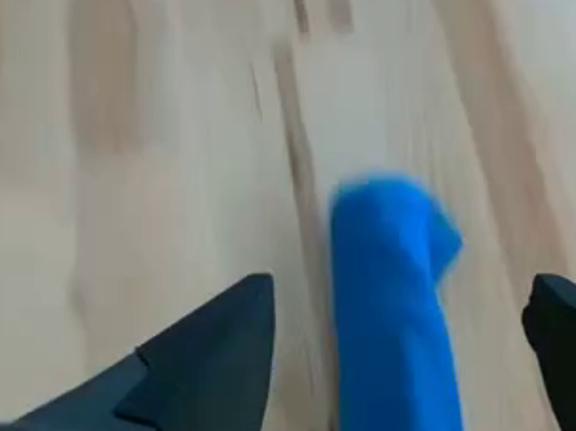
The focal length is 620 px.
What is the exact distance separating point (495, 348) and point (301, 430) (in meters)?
0.088

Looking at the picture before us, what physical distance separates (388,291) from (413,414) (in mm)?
44

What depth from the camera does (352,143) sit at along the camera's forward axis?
280mm

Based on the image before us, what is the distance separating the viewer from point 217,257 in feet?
0.858

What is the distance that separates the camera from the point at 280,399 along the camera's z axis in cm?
24.7

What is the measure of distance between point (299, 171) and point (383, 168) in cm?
3.8

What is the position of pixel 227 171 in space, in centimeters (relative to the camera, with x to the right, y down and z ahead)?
(-2.6, -1.9, 27.2)

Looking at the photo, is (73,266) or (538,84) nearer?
(73,266)

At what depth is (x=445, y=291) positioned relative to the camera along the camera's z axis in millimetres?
262

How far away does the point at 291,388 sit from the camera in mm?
248

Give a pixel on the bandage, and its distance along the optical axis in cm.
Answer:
(396,327), 22.2 cm

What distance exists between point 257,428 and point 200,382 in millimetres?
30

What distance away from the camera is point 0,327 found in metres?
0.249

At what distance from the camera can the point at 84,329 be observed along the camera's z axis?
0.822 ft

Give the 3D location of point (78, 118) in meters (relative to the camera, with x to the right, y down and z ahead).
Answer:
(-0.090, -0.042, 0.275)

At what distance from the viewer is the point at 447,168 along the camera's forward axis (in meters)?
0.279
